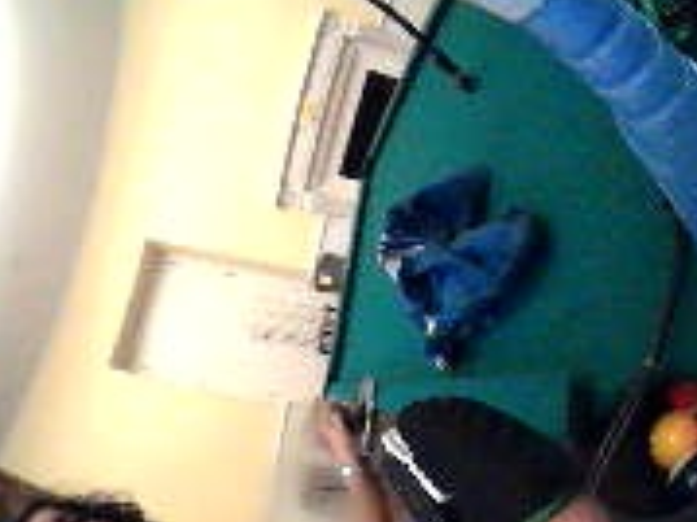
1. How far into the scene is the surface at (258, 255), counting from the camera? Tell me briefly.
It's about 2.9 meters away.
2. So how far away from us is the surface at (617, 185) in this picture? Tell me briefly.
0.2 meters, roughly.
3. Estimate the real-world distance between the surface at (262, 161) and the surface at (161, 157). Tell me briefly.
It's about 1.0 meters.
4. How far away does the surface at (204, 294) sit from the point where this was shot? Tell me briefly.
The depth is 2.8 meters.
5. how far is it the surface at (258, 255) to the surface at (204, 294)
Tell me briefly.
roughly 0.7 meters
